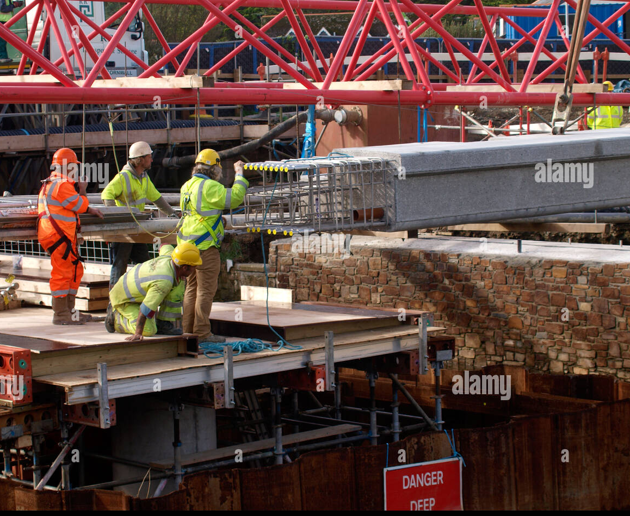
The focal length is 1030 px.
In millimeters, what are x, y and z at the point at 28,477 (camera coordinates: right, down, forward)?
(-3477, 2657, 12467)

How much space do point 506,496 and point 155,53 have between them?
4067 cm

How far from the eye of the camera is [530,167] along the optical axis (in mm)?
11522

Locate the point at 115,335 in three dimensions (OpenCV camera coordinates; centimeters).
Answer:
(-209, 81, 1078)

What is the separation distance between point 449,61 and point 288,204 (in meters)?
27.2

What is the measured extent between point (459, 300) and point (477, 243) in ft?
3.60

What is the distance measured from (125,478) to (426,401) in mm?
5483

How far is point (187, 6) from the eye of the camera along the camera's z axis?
169 feet

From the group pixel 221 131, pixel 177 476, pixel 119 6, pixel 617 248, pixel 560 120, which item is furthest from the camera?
pixel 119 6

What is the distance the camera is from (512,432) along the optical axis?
12462 mm

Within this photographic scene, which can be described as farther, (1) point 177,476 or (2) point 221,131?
(2) point 221,131

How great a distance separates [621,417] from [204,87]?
22.2ft

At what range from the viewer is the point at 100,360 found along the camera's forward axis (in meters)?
10.1

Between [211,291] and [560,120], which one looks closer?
[211,291]

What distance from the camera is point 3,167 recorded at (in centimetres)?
2393

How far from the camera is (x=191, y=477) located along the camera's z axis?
1013 cm

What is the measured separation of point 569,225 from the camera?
50.2 feet

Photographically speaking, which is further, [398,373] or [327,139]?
[327,139]

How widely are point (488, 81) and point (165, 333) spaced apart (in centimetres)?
3205

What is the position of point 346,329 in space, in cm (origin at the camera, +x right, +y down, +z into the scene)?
(37, 84, 1210)

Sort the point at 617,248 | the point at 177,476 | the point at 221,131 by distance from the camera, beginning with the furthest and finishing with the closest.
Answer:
the point at 221,131, the point at 617,248, the point at 177,476

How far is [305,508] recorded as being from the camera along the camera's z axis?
11.0 meters

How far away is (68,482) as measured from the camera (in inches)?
405
